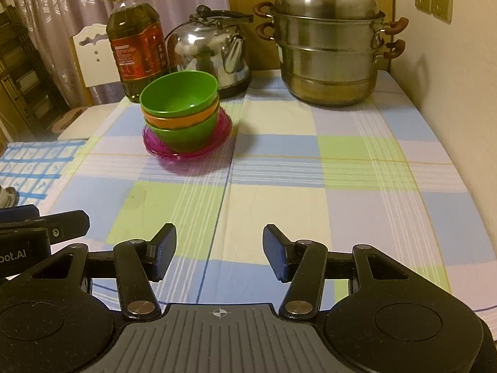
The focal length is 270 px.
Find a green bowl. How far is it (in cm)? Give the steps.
Pixel: (183, 92)
Edges: (139, 100), (217, 87)
Apparent size = √((217 − 139)² + (100 − 87)²) = 79 px
True size ≈ 14.6 cm
Depth = focal length × true size / apparent size = 270 × 14.6 / 79 = 49.9 cm
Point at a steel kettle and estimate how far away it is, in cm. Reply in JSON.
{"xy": [209, 42], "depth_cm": 59.1}
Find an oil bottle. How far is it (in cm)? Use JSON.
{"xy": [133, 28], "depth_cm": 59.3}
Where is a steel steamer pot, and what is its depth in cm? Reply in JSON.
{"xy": [330, 28], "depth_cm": 43.9}
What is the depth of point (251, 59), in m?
0.751
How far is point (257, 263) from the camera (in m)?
0.328
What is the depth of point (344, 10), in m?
0.412
